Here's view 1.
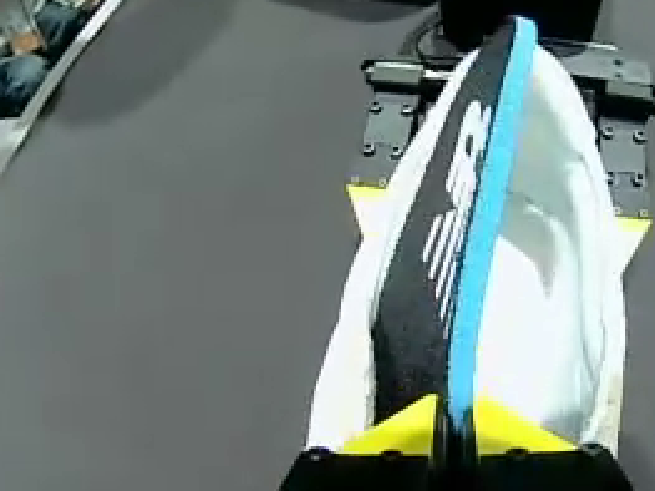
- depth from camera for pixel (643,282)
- 21.4 centimeters
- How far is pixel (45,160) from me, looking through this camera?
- 36.1 centimeters
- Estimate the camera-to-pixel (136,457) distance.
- 22.9 centimeters
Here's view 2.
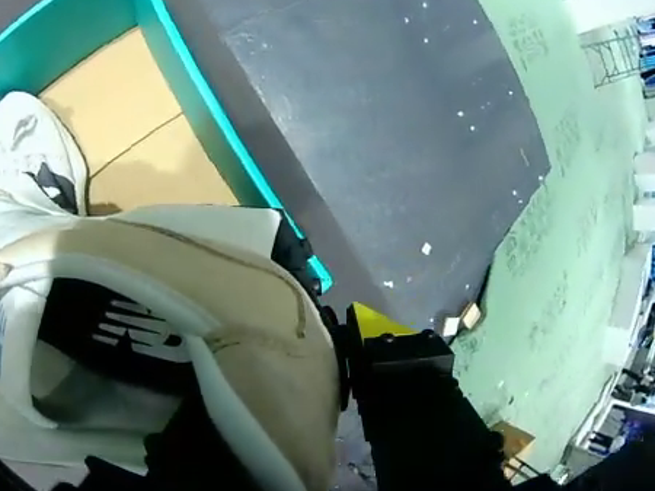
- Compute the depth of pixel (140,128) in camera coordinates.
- 29.0 centimeters
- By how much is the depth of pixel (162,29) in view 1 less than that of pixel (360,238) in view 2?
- 88.9 centimeters
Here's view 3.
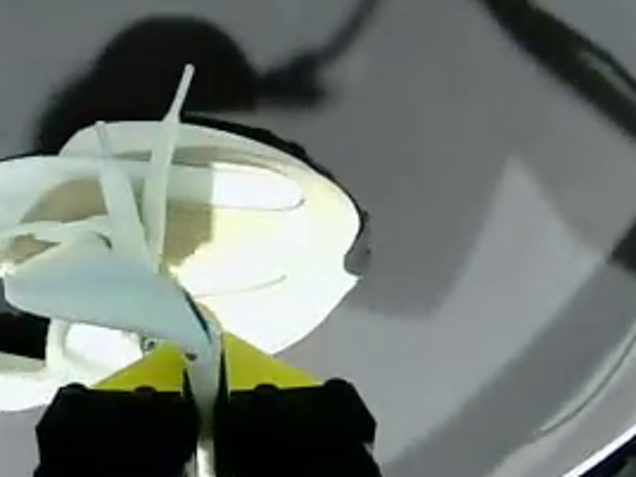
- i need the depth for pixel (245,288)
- 18.0 centimeters
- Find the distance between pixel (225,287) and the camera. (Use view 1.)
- 26.6 centimeters
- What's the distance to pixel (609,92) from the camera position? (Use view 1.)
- 18.4 centimeters
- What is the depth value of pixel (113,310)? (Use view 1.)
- 27.5 centimeters
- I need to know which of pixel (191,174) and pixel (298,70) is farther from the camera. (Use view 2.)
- Pixel (298,70)
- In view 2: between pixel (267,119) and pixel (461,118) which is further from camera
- Pixel (461,118)
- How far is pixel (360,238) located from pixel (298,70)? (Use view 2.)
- 74.8 centimeters
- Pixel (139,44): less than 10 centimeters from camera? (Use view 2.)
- No
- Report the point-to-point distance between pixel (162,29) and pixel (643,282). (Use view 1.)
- 41.1 centimeters
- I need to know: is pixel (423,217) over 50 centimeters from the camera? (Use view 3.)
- No
